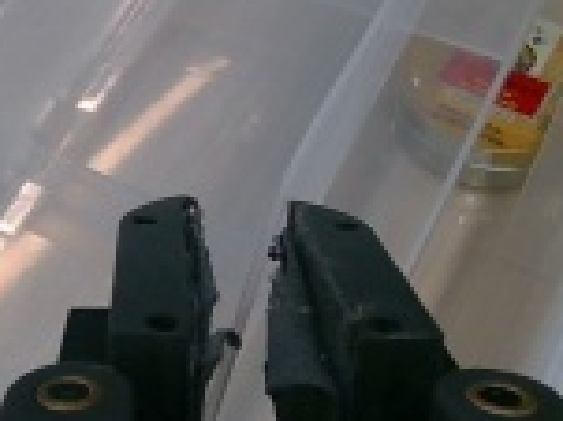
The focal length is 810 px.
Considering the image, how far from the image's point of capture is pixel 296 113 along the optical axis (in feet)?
1.057

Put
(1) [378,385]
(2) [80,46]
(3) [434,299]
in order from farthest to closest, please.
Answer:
(2) [80,46] → (3) [434,299] → (1) [378,385]

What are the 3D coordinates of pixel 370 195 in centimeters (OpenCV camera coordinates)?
(3.3, -0.5, 31.5)

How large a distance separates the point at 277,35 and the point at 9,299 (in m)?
0.149

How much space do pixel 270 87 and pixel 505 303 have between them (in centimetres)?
12.0

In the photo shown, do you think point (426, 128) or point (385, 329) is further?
point (426, 128)

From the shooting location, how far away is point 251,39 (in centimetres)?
33.1

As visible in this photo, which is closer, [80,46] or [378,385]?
[378,385]

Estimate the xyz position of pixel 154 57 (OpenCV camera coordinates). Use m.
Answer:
(-0.053, -0.063, 0.329)

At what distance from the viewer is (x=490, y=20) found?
0.320m

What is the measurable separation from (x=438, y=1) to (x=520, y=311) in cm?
12.4

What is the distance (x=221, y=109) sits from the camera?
32.3 cm

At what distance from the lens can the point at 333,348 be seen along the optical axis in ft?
0.276

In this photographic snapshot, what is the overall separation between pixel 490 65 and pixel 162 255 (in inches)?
9.71

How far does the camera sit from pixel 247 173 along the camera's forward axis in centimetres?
31.3

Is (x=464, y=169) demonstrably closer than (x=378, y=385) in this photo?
No

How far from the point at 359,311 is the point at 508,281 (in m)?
0.231

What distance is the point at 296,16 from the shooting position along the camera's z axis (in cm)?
33.3

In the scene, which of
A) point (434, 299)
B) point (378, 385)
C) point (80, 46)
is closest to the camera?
point (378, 385)

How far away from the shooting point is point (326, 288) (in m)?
0.088

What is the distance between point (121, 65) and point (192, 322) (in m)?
0.262

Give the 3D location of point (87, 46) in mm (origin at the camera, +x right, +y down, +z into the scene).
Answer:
(-80, -68, 328)

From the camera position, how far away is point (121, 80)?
325 millimetres
